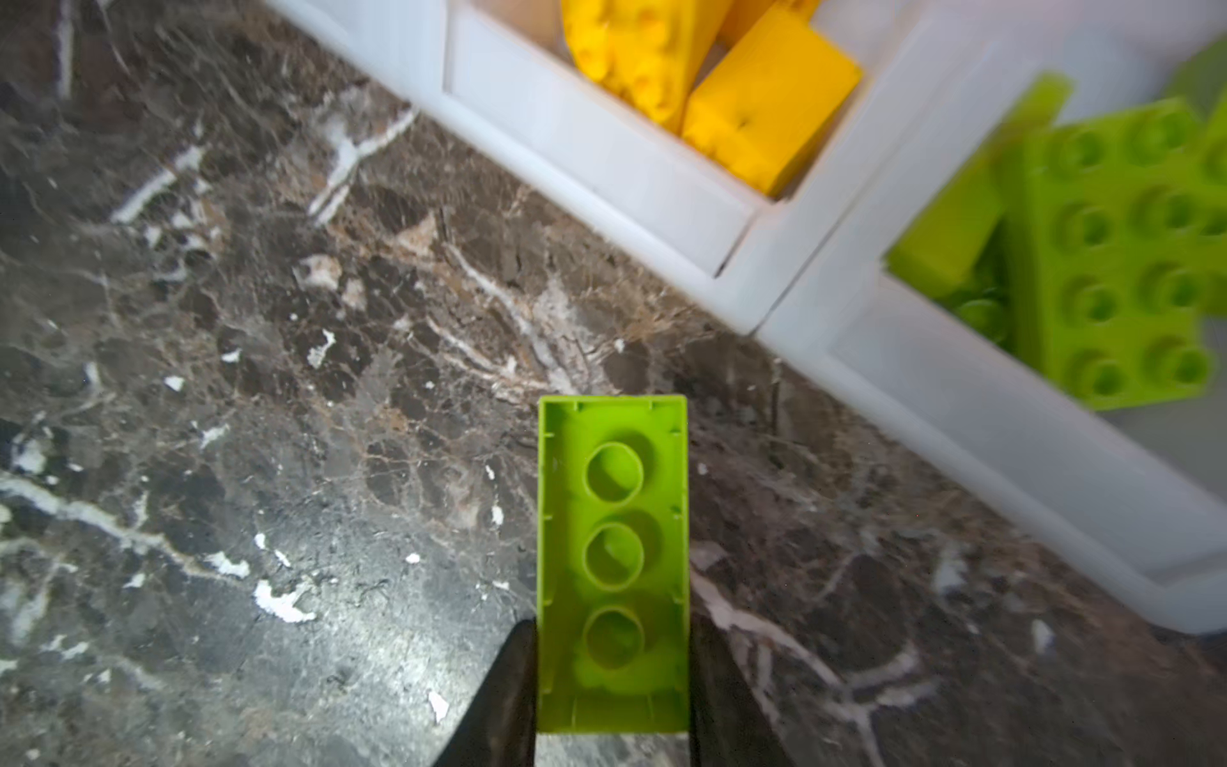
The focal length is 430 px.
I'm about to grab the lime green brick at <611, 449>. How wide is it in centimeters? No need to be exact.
3 cm.
